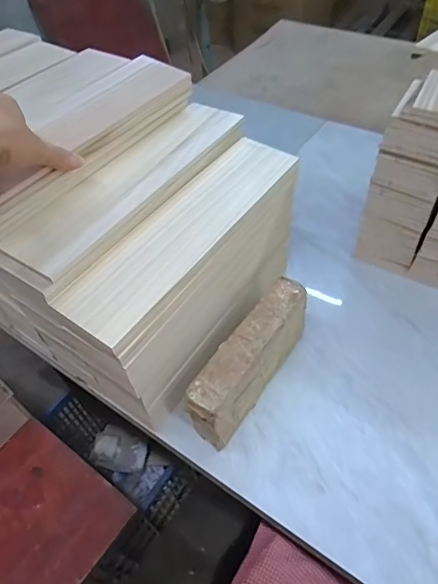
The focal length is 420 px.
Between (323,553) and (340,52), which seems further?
(340,52)

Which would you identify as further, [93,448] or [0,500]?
[93,448]

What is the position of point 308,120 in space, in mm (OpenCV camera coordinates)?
(204, -389, 957)

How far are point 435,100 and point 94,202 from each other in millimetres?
414

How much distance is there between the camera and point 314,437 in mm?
518

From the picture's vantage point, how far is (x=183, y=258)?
0.441m

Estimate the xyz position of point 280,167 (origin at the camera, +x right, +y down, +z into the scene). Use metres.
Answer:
(0.076, -0.154, 0.521)

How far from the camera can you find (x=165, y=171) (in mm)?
502

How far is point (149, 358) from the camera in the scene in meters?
0.440

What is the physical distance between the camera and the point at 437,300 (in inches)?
24.87

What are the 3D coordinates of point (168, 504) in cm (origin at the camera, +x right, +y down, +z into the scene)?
(-12.2, 51.6, 102.5)

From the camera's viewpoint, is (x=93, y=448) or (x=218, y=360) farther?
(x=93, y=448)

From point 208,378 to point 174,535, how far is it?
80.1 cm

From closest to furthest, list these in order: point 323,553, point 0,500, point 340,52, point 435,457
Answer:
1. point 323,553
2. point 435,457
3. point 0,500
4. point 340,52

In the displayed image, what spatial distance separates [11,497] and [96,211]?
1.853ft

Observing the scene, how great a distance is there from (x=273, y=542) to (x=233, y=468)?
0.363 ft

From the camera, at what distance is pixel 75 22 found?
2.258 m

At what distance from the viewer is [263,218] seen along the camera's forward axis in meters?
0.523

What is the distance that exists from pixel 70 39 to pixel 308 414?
249.8 cm

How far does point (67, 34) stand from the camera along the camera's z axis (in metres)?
2.258

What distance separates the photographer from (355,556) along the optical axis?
43.8 centimetres

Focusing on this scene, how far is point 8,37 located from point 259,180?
0.492 meters

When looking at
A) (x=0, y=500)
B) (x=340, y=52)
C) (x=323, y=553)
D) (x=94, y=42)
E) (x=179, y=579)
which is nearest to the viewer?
(x=323, y=553)
